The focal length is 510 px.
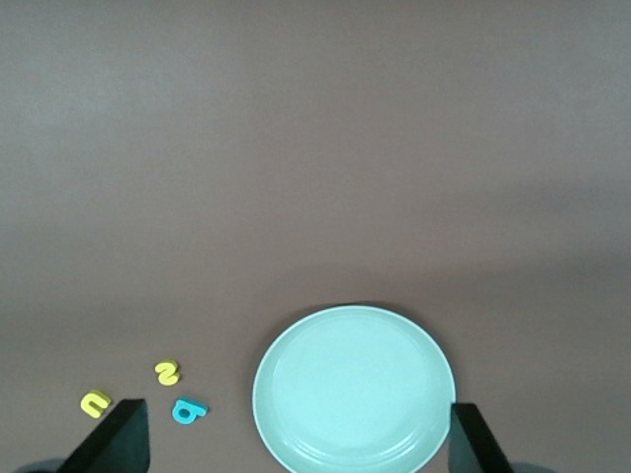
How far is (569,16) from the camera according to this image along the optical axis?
1.455ft

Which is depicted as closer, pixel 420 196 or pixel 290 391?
pixel 420 196

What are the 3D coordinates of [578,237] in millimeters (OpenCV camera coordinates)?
(254, 1, 483)

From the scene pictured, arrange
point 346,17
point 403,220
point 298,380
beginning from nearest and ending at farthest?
point 346,17
point 403,220
point 298,380

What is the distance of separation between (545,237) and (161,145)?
0.375 meters

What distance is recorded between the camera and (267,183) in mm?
485

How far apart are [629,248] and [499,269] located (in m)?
0.128

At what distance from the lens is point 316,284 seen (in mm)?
503

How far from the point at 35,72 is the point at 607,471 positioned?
69.6 centimetres

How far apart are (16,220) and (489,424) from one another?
1.689 feet

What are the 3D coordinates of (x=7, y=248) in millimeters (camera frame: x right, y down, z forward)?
(-300, 12, 509)

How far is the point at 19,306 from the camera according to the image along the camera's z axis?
52.1cm

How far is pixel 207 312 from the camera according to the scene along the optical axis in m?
0.514

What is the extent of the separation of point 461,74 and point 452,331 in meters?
0.247

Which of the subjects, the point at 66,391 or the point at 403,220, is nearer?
the point at 403,220

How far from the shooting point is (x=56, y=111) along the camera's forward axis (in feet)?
1.576

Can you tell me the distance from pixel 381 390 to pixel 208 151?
0.949 ft

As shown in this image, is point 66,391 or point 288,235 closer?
point 288,235

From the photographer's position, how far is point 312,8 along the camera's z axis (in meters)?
0.452

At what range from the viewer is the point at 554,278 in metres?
0.492

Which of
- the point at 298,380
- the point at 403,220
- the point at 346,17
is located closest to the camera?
the point at 346,17

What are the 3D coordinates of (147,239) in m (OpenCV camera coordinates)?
(-0.161, 0.002, 0.501)

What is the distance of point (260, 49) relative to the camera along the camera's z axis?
1.512ft
